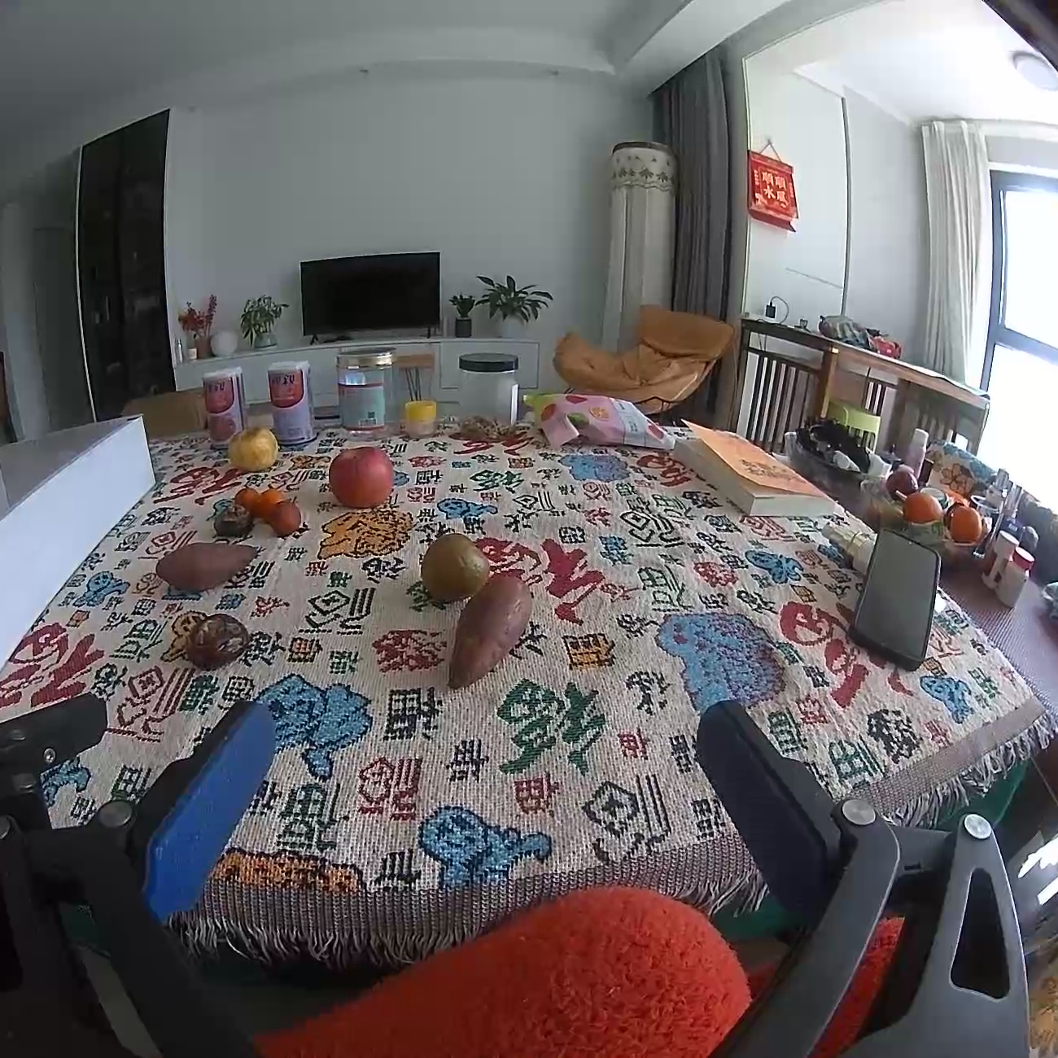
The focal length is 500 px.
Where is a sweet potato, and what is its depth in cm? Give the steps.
Position in the image: (491, 626)
Endpoints: (462, 612), (507, 653)
Span in pixels = √((507 - 462)² + (653 - 612)²) = 61 px
True span ≈ 3.8 cm
Depth = focal length × true span / span in pixels = 500 × 3.8 / 61 = 31.1 cm
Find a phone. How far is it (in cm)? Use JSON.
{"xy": [898, 604], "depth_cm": 31.4}
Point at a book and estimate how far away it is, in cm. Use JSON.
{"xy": [744, 472], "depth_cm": 51.8}
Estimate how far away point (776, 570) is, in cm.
39.9
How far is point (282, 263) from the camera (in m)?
2.514
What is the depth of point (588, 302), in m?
2.763
